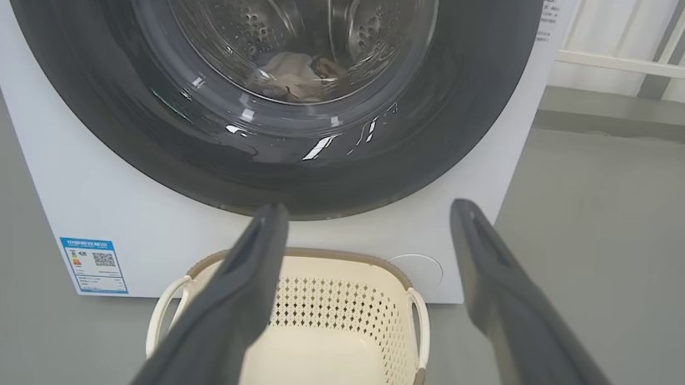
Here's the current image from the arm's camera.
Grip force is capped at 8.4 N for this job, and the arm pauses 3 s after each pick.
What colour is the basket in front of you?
The basket is cream.

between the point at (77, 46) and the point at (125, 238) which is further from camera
the point at (125, 238)

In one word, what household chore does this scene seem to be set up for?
Laundry

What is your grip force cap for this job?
The grip force cap is 8.4 N.

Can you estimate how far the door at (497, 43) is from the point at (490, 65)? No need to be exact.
22 mm

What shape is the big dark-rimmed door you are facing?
The door is round.

